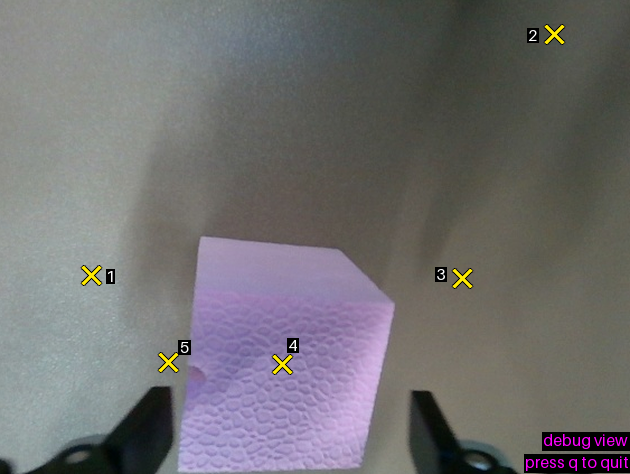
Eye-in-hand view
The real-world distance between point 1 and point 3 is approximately 16.4 cm.
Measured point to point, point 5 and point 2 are 22.0 cm apart.
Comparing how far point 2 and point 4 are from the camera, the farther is point 2.
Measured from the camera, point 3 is 20.7 cm away.
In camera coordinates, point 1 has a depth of 17.2 cm.
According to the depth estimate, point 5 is 18.7 cm from the camera.
